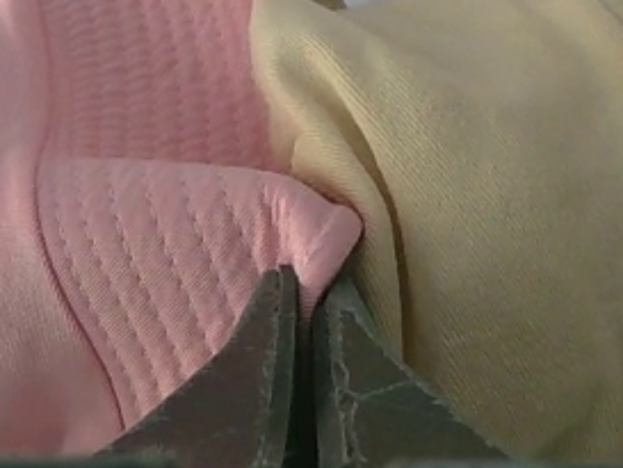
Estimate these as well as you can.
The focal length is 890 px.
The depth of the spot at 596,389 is 14.7 centimetres.
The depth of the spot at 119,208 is 15.7 centimetres.
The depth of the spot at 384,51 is 16.0 centimetres.
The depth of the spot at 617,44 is 16.8 centimetres.
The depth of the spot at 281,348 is 10.8 centimetres.
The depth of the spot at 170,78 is 17.8 centimetres.
